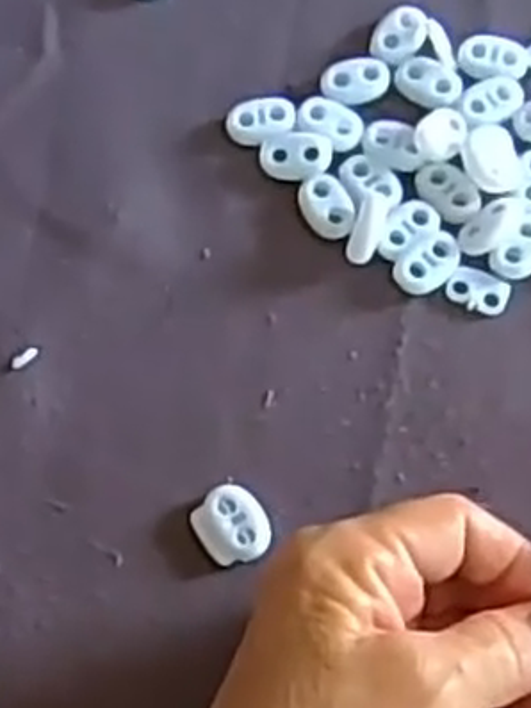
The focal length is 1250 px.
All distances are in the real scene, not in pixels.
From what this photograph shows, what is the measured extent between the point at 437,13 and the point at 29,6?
140mm

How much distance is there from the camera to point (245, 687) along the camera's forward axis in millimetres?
290

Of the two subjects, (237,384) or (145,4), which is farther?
(145,4)

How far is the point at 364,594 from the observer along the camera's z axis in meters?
0.297

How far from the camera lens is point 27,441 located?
1.211ft

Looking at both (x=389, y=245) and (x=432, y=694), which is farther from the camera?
(x=389, y=245)

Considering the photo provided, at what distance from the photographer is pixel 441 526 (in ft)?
1.029

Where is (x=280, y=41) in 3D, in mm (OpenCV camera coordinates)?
(5, -105, 423)

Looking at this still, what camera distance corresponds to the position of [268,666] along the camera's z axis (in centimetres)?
28.8

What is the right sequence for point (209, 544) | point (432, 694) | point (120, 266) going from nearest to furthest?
point (432, 694) → point (209, 544) → point (120, 266)

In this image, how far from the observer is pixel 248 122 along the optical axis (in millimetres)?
407

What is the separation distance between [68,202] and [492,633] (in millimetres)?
193

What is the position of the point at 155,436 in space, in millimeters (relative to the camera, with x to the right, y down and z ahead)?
(-33, 24, 372)

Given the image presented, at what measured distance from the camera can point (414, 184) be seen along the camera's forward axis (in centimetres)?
39.9

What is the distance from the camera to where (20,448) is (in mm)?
368

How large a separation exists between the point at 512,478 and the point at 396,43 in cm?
15.0

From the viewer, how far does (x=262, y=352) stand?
38.3cm

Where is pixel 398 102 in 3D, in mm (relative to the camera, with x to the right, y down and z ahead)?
(43, -82, 411)

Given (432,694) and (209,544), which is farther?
(209,544)

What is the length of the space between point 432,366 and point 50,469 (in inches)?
4.66

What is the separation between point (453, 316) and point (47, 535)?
0.139 meters

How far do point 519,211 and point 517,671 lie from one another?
0.510 feet

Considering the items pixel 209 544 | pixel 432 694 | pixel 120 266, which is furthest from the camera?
pixel 120 266
